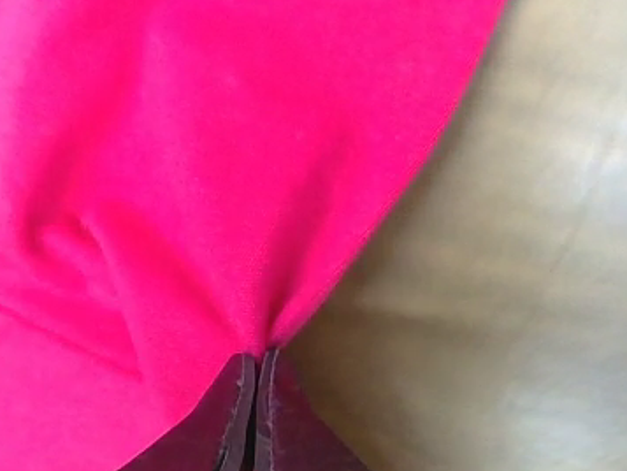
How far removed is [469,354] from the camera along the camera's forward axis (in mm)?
169

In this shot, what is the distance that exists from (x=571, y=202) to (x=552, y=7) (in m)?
0.041

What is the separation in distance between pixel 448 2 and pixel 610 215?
0.190 feet

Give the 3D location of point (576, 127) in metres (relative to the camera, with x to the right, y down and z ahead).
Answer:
(0.056, -0.023, 0.153)

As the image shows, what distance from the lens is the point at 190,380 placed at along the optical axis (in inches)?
6.83

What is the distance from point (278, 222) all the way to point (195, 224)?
0.067 ft

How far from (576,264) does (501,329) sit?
0.023m

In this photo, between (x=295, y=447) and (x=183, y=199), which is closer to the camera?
(x=295, y=447)

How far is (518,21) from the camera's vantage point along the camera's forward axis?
15.1 centimetres

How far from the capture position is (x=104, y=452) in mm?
196

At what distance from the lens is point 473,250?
0.163 m

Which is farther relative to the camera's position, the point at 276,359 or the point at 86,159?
the point at 86,159

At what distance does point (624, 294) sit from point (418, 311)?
4.6 centimetres

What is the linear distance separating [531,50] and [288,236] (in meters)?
0.066

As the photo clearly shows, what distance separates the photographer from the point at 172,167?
16.6cm

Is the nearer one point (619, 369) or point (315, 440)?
point (315, 440)

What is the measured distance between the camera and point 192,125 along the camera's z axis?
162 millimetres

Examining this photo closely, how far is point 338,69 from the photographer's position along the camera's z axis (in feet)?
0.517

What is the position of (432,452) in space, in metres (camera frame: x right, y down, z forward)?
(0.031, 0.056, 0.177)

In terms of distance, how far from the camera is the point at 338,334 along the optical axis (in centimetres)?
17.6

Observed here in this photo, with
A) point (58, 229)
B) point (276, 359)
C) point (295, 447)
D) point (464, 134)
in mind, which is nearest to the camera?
point (295, 447)

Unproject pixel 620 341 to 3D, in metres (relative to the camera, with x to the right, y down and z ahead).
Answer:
(0.070, 0.024, 0.160)

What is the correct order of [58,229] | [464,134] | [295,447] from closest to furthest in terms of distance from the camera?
[295,447] → [464,134] → [58,229]
